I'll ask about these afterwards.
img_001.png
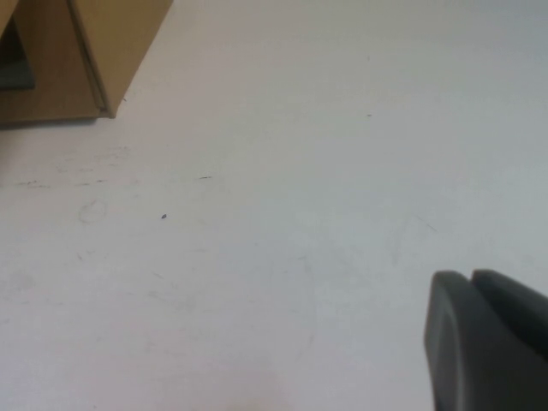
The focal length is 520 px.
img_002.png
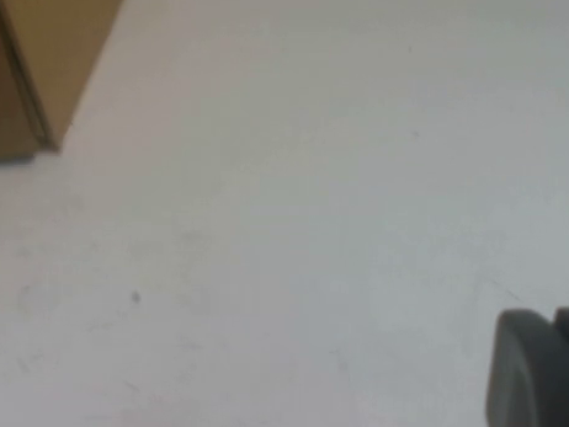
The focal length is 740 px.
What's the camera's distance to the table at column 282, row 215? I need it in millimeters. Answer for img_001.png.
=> 325 millimeters
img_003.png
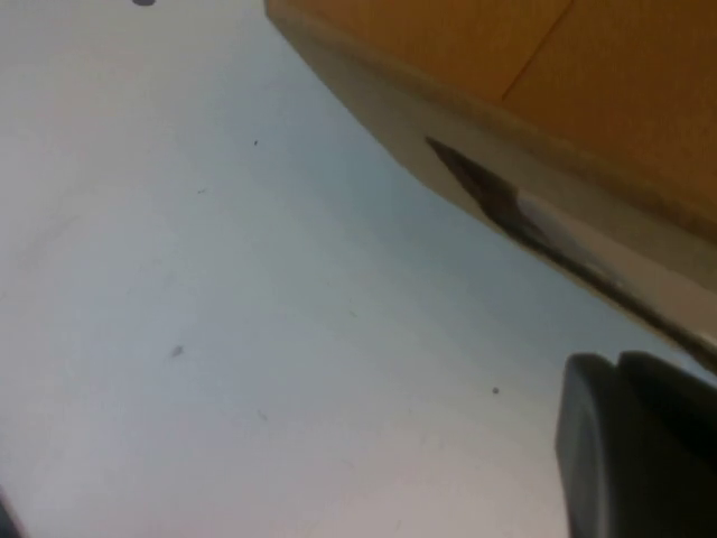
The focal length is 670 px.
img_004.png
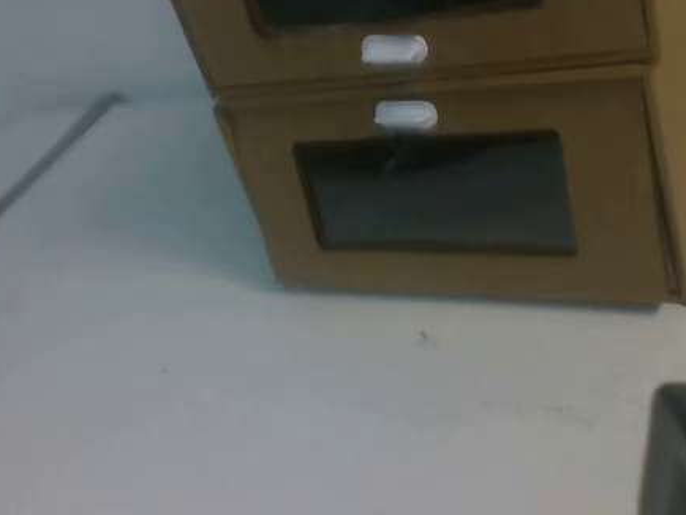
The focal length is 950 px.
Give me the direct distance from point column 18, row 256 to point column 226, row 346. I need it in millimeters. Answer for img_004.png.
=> 306 millimeters
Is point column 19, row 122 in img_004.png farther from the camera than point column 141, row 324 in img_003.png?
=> yes
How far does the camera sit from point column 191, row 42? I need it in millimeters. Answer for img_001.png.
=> 538 millimeters
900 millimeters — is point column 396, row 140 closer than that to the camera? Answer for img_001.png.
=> yes
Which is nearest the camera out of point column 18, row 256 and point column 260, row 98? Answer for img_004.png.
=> point column 260, row 98
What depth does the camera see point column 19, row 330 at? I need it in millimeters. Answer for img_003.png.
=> 473 millimeters
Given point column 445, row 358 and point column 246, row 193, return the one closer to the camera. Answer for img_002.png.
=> point column 445, row 358
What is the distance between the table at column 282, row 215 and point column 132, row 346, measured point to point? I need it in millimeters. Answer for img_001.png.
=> 120 millimeters
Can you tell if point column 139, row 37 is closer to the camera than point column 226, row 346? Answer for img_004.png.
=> no
